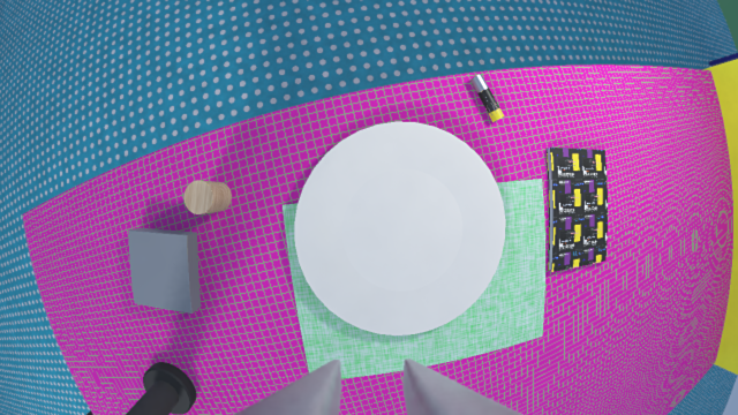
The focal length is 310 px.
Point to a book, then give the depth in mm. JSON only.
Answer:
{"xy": [577, 208], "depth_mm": 402}

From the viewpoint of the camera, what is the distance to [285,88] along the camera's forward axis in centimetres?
106.1

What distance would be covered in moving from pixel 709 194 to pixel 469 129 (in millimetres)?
745

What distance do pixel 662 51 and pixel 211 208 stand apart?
251.0cm

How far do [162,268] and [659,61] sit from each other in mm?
2491

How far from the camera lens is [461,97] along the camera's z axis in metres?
0.39

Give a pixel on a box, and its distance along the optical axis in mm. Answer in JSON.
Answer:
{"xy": [165, 269], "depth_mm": 337}

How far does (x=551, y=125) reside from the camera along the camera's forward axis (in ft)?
1.33

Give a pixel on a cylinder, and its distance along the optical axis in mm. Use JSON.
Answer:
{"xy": [206, 197], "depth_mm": 310}

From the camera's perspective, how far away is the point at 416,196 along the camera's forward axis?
38.5cm

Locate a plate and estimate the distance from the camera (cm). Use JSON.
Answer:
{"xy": [399, 228], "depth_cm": 38.4}

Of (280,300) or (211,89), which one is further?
(211,89)

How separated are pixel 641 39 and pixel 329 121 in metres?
2.12

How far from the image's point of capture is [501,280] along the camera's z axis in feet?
1.33

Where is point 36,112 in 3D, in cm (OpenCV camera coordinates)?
(-177.0, -50.6, 93.2)

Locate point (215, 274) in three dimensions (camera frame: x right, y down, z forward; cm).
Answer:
(-20.3, 8.9, 37.3)

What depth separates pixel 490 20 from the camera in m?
1.12

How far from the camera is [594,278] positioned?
424 mm

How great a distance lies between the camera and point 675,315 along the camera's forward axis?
1.508ft

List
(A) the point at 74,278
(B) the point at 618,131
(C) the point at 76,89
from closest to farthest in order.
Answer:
(A) the point at 74,278
(B) the point at 618,131
(C) the point at 76,89

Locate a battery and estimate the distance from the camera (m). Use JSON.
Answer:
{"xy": [487, 98], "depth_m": 0.377}

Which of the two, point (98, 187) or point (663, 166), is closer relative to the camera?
point (98, 187)
